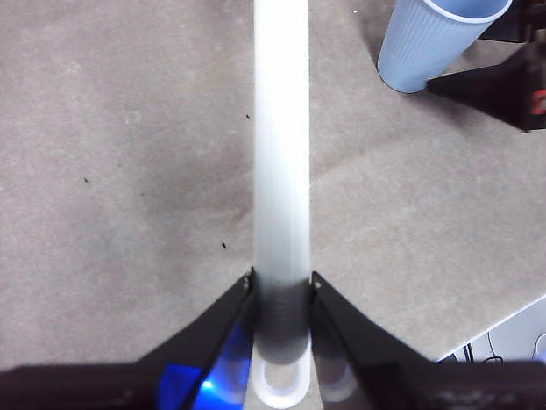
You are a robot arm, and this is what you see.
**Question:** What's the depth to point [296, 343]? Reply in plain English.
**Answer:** Looks like 12.0 cm.

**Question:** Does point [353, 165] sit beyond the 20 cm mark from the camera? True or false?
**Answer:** true

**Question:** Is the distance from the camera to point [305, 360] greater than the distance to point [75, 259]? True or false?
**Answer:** false

